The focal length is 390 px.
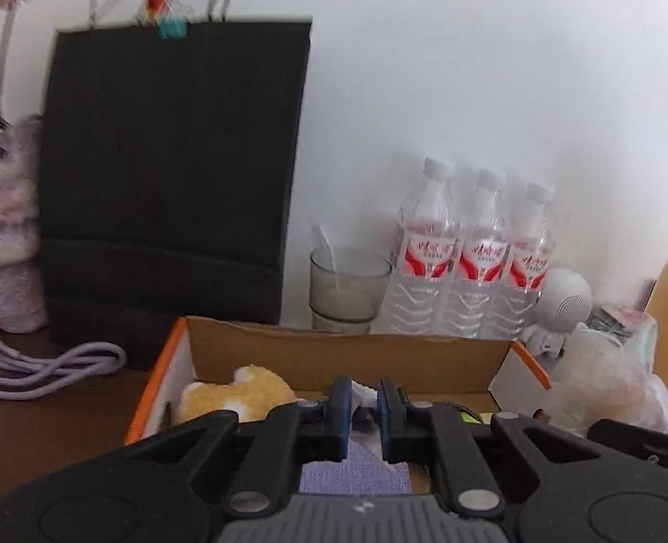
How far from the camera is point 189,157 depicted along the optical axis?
0.293m

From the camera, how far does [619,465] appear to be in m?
0.055

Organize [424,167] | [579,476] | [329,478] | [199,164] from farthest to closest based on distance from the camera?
[424,167] → [199,164] → [329,478] → [579,476]

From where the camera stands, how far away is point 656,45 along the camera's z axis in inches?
13.36

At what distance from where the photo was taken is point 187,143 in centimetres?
28.9

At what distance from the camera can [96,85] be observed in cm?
26.7

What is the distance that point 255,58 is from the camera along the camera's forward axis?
265 millimetres

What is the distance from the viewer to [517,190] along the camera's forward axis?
16.20 inches

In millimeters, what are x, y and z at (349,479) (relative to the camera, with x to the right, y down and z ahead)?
(8, 142, 243)

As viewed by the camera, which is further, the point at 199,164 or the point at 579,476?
the point at 199,164

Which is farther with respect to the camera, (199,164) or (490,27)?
(490,27)

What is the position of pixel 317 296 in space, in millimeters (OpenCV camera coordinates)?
(-17, 25, 398)

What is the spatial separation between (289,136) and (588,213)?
0.400 metres

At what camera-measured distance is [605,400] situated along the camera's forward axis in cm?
13.5

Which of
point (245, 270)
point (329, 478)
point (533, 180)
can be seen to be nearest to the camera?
point (329, 478)

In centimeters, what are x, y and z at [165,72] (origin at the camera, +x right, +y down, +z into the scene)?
(-13.9, -16.2, 27.0)

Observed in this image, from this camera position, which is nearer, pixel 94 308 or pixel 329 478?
pixel 329 478

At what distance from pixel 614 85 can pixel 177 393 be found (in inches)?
23.54

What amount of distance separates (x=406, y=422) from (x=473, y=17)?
1.391 ft

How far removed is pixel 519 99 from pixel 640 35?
0.242m

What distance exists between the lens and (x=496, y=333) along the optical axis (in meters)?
0.437

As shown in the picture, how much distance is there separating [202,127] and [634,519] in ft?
1.073

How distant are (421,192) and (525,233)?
0.130 metres
